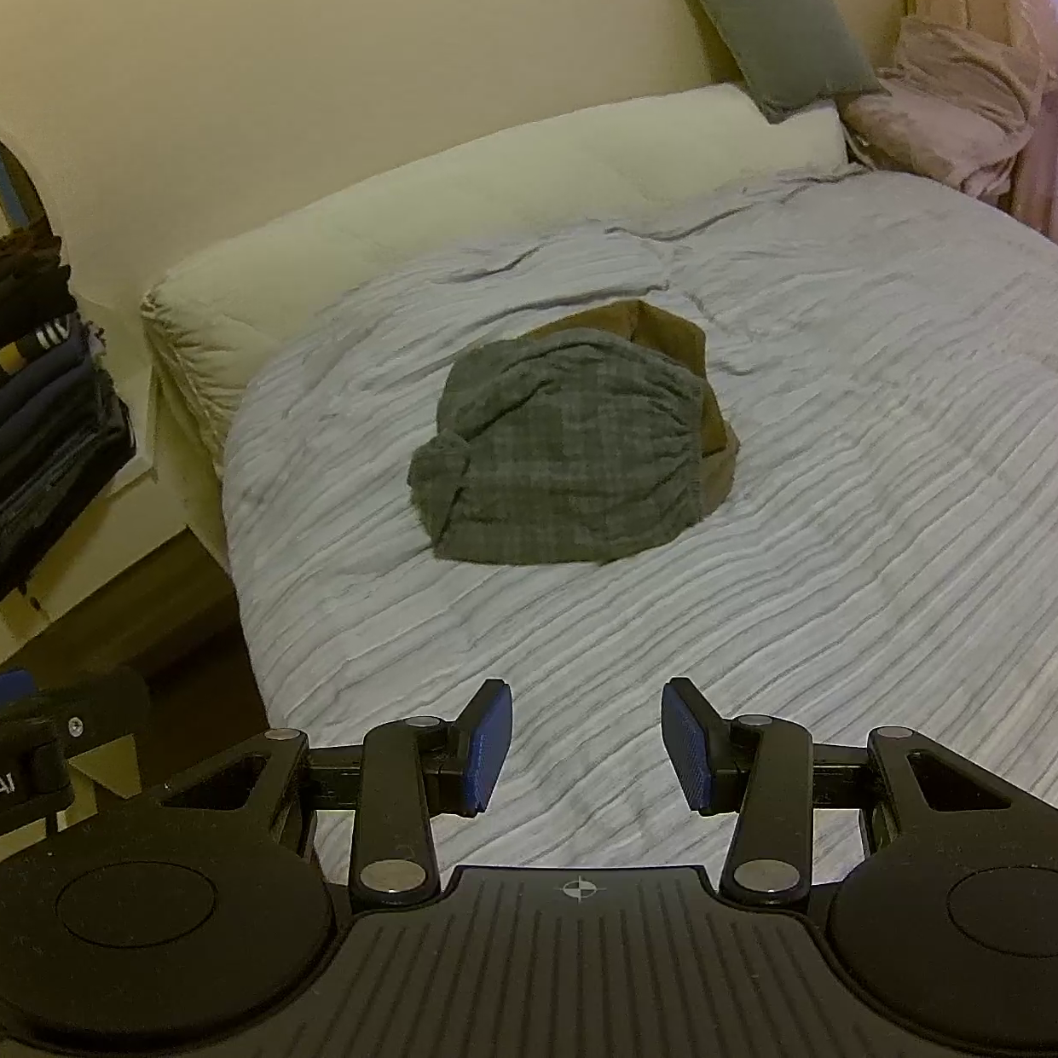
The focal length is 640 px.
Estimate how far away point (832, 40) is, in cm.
101.4
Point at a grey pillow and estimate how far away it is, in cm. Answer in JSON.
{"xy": [791, 43], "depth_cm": 100.5}
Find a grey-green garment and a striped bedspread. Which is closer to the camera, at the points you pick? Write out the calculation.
Grey-green garment: at (563, 452), depth ≈ 59.9 cm
Striped bedspread: at (990, 521), depth ≈ 53.5 cm
Compare the depths: 53.5 < 59.9
Answer: striped bedspread
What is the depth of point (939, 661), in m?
0.46
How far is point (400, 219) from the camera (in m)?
0.92
